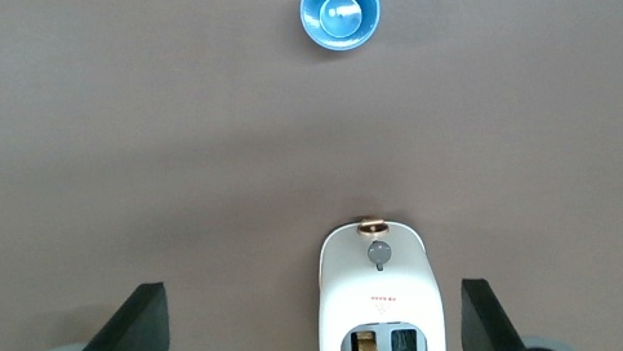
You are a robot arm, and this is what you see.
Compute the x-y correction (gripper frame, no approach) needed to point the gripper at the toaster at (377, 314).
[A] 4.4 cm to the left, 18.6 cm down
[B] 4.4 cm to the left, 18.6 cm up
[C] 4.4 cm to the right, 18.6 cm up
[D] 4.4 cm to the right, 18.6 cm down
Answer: D
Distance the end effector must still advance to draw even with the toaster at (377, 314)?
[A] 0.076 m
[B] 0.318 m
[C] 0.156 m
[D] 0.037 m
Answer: B
